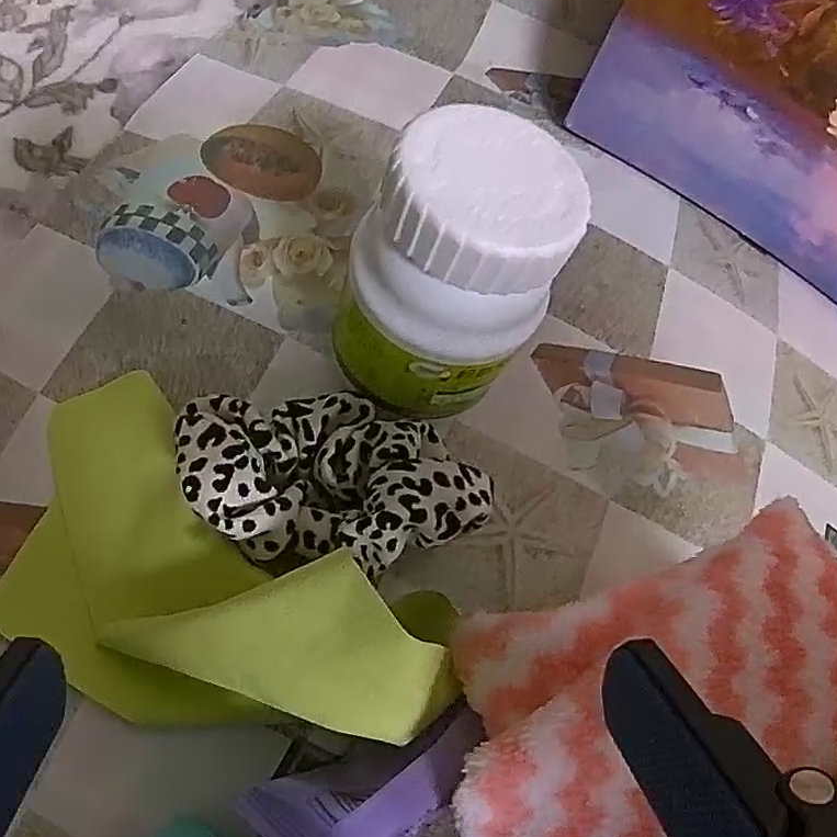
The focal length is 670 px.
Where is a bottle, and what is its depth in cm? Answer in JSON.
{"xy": [475, 219], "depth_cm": 14.0}
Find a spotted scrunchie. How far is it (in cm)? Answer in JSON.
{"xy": [317, 477], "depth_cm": 19.9}
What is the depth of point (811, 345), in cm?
27.2
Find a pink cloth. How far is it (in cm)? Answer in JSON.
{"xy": [768, 625], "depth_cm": 13.6}
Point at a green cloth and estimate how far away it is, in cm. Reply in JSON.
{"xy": [165, 625], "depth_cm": 17.3}
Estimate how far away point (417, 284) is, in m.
0.161
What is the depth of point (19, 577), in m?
0.197
